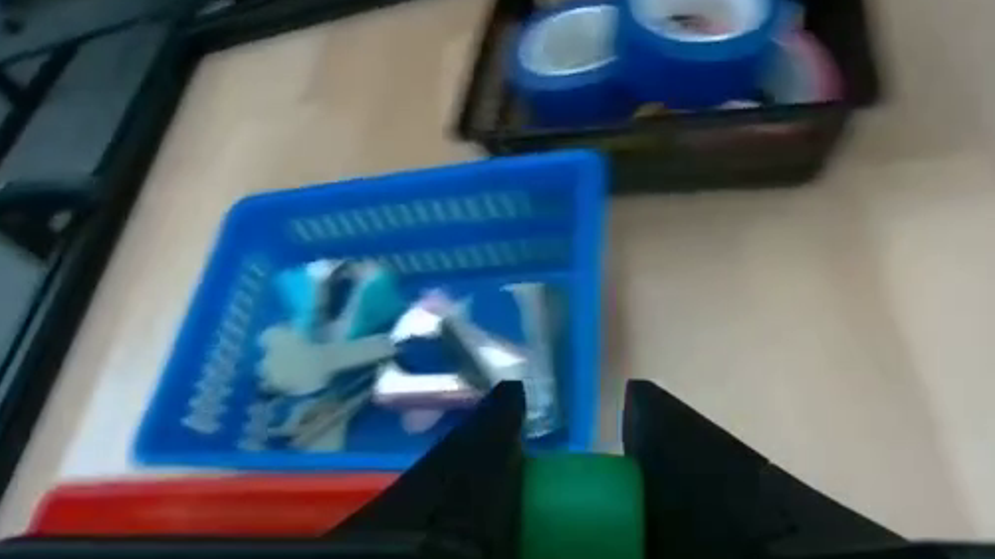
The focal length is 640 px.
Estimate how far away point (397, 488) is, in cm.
6.7
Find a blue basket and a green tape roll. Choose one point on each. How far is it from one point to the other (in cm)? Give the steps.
Blue basket: at (268, 312), depth ≈ 26.5 cm
Green tape roll: at (577, 526), depth ≈ 8.3 cm
Difference in the image plane ≈ 11.1 cm
Depth difference = 26.5 - 8.3 = 18.2 cm
Distance = √(difference in the image plane² + depth difference²) = √(11.1² + 18.2²) = 21.3 cm
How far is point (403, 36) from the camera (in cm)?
40.1
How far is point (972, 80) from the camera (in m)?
0.263
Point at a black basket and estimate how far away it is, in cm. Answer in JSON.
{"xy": [666, 133], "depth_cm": 24.0}
